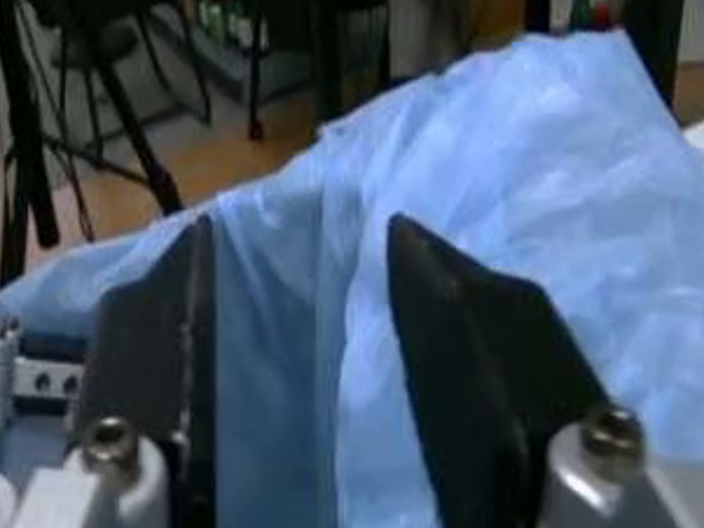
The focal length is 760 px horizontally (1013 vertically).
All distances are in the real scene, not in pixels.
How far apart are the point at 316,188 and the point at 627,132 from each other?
3.91 inches

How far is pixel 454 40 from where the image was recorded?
1.93m

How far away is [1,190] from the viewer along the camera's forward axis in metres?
0.87

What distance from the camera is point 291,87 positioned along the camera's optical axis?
271.4 cm

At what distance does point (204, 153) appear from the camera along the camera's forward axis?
2.50m

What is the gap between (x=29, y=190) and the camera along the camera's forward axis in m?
1.05

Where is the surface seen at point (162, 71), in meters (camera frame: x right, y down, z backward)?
(-0.761, -0.579, -2.964)

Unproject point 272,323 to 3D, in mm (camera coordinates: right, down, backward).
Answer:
(-29, 16, -272)

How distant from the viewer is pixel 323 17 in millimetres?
1887

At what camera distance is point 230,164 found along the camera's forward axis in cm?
242.5

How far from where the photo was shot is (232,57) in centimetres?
286.1

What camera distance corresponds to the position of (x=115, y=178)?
2.45 m

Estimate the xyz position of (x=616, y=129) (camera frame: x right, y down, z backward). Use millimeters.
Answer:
(65, -25, -202)
